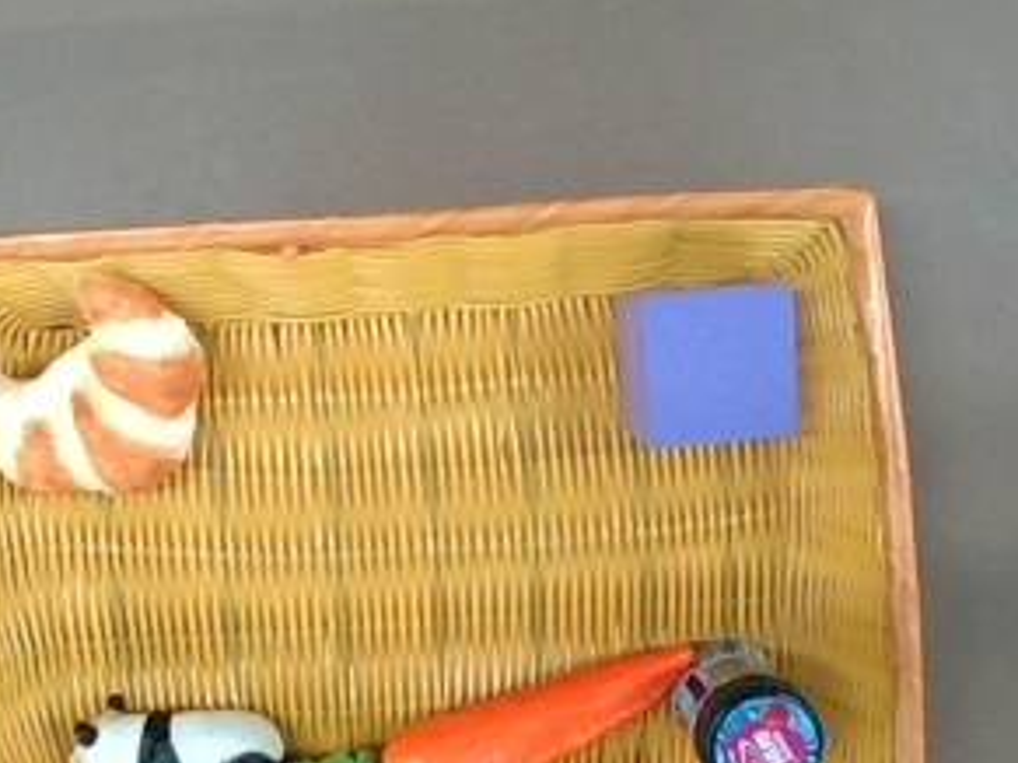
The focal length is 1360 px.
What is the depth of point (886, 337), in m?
0.540
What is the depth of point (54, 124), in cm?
58.4
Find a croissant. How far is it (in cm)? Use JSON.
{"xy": [103, 421], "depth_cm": 54.2}
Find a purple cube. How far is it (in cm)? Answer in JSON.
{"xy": [711, 358], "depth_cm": 53.7}
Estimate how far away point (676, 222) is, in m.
0.543
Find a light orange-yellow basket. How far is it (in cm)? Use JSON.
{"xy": [414, 519], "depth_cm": 59.9}
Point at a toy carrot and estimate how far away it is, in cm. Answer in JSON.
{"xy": [453, 761], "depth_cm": 57.5}
